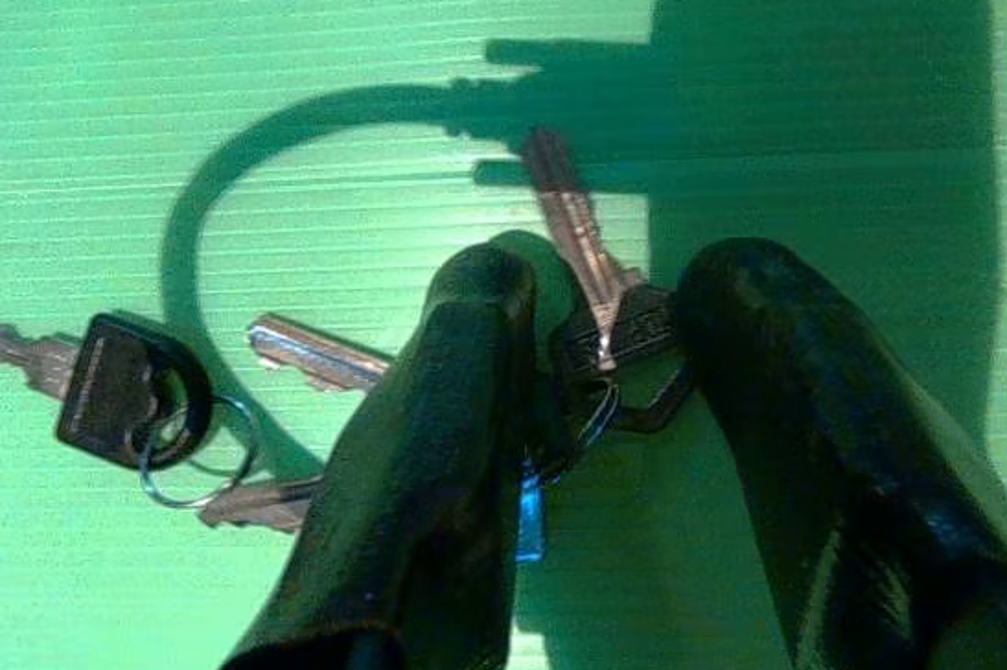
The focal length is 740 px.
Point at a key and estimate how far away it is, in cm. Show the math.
Location: (120, 380)
Opposite edges: (63, 440), (112, 317)
Apparent size = sqrt((112 - 63)**2 + (440 - 317)**2) = 132 px
True size ~ 2.0 cm
Distance from the camera = focal length * true size / apparent size = 740 * 2.0 / 132 = 11.2 cm
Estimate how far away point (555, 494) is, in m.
0.106
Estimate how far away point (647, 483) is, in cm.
10.5
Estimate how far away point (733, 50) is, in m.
0.110
